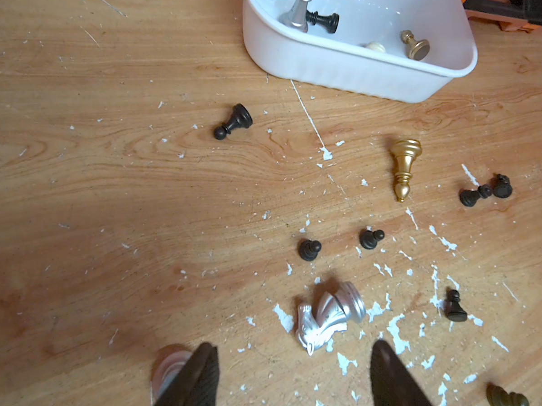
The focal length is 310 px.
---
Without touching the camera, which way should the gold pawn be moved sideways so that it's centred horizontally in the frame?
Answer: left
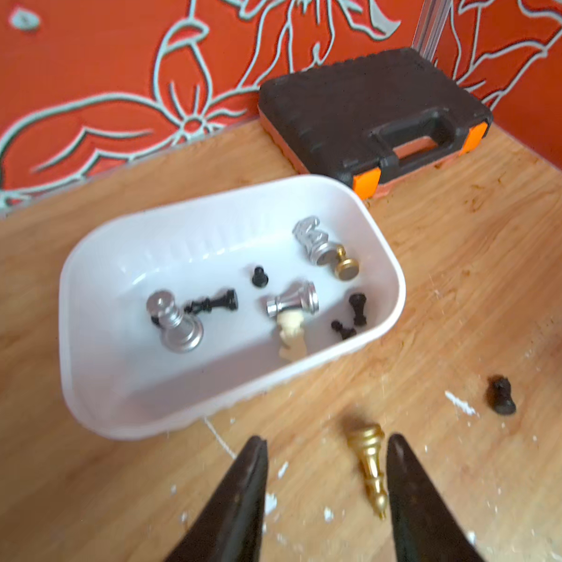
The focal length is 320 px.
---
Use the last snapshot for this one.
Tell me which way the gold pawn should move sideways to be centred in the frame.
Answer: left
